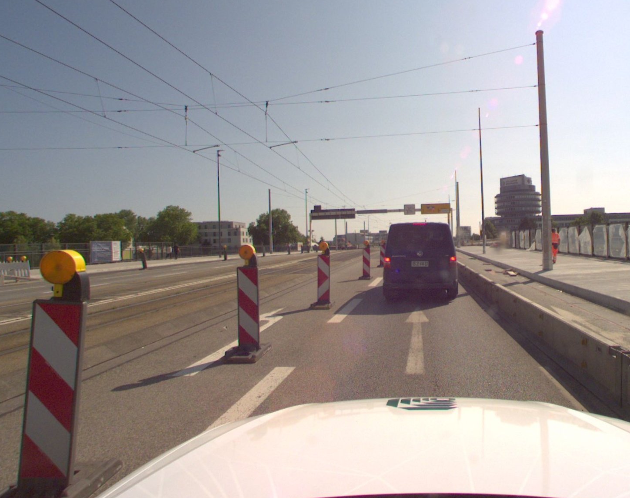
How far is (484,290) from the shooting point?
1009 cm

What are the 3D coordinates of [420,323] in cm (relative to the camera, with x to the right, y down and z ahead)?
(193, 133, 744)

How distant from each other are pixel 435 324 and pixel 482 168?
1140 inches

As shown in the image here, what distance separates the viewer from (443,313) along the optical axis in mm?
8166

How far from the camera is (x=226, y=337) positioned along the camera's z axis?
23.5 feet

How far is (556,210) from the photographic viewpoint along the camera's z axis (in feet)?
49.2

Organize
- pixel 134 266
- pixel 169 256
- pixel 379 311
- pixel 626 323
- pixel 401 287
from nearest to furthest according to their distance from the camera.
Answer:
pixel 626 323 < pixel 379 311 < pixel 401 287 < pixel 134 266 < pixel 169 256

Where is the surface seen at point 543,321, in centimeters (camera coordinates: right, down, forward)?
(316, 101, 533)

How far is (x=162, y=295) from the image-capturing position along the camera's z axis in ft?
40.6

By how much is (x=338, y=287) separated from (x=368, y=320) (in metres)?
5.83

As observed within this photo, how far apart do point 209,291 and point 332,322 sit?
5750mm

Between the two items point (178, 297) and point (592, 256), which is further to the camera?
point (592, 256)

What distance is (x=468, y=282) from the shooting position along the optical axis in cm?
1342

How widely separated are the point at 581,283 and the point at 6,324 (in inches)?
505

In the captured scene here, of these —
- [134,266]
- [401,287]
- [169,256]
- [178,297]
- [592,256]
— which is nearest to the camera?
[401,287]

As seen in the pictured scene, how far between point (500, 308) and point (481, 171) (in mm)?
27700

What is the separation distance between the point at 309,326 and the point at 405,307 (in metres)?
2.49

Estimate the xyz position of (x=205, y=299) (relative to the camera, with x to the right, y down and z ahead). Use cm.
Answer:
(-247, 118, 1112)

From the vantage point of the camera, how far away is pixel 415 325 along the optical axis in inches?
290

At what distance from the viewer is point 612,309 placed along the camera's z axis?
26.3 feet

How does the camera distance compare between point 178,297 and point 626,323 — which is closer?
point 626,323

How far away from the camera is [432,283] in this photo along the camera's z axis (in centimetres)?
963

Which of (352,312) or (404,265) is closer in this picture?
(352,312)
